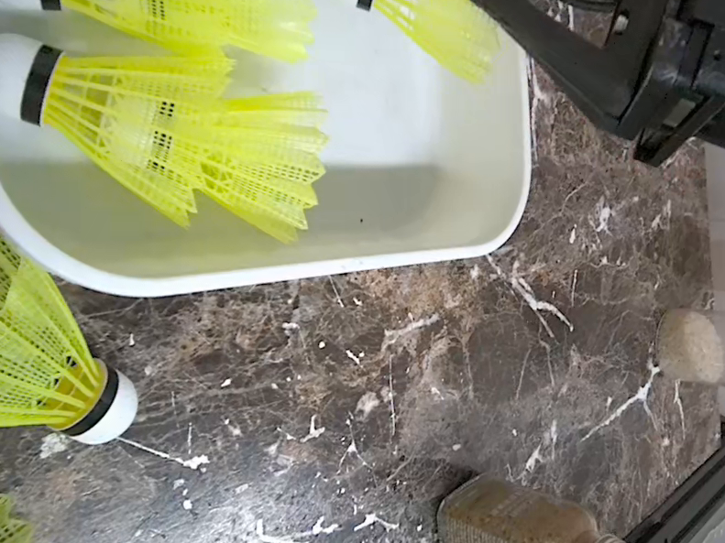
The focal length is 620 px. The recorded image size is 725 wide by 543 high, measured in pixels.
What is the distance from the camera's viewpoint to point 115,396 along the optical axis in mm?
250

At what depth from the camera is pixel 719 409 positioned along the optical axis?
62.9 centimetres

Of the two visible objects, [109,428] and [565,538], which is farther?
[565,538]

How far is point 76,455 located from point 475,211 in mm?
212

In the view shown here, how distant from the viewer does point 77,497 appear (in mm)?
269

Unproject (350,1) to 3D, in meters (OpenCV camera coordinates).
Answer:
(-0.003, -0.109, 0.270)

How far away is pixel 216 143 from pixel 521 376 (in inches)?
10.40

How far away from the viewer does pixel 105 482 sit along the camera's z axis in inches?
10.79

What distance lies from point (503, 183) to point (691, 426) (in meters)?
0.41

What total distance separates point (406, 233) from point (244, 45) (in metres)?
0.13

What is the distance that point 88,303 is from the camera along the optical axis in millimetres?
269

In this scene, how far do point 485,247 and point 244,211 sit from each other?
11.5cm

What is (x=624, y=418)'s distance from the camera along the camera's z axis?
20.00 inches

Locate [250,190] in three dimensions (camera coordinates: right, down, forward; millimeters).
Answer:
(-45, -32, 275)

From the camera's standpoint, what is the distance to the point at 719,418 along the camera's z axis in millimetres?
629

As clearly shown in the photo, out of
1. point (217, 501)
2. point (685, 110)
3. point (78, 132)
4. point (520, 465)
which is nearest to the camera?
point (685, 110)

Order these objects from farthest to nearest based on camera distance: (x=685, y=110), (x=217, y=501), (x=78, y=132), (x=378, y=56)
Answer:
(x=378, y=56), (x=217, y=501), (x=78, y=132), (x=685, y=110)

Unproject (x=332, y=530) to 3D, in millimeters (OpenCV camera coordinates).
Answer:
(-13, 128, 336)

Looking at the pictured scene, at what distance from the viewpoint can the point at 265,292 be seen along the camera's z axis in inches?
12.30

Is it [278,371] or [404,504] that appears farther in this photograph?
[404,504]

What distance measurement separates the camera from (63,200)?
0.26 metres

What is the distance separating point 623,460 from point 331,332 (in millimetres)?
326

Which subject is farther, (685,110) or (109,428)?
(109,428)
